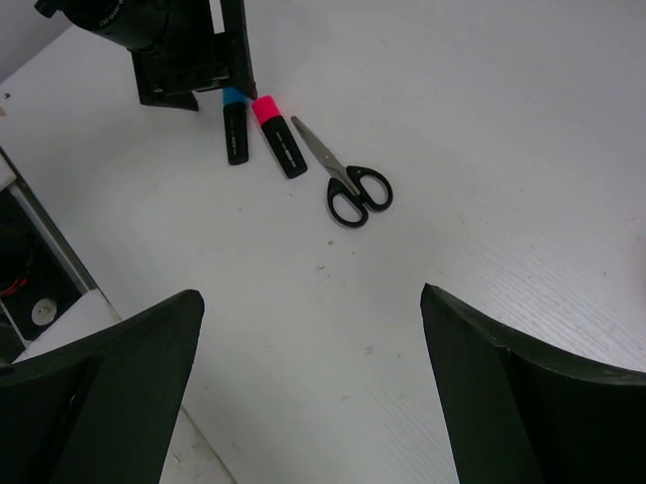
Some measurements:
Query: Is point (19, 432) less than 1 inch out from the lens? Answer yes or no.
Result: No
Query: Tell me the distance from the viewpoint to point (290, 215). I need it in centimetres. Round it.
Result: 41 centimetres
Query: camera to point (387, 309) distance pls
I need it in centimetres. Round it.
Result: 36 centimetres
